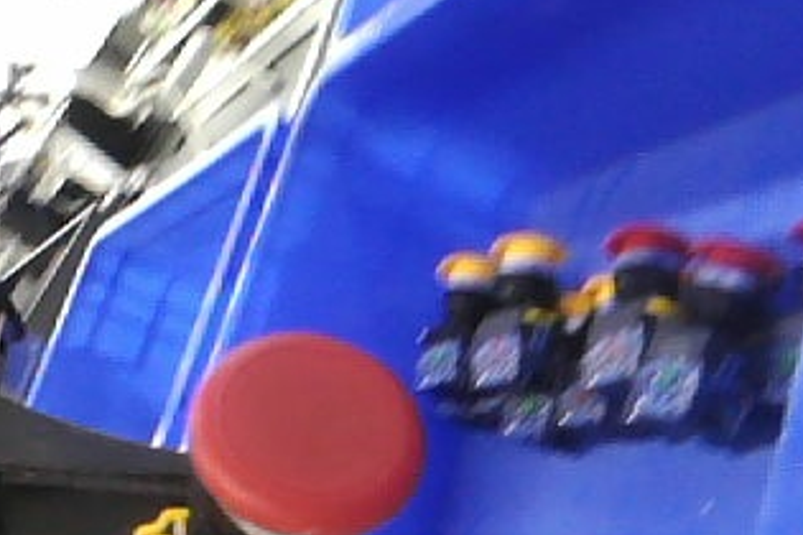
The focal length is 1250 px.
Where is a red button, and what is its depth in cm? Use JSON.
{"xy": [307, 426], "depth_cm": 19.6}
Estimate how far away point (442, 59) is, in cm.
65.7
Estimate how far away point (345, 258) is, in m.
0.712
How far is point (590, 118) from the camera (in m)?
0.661
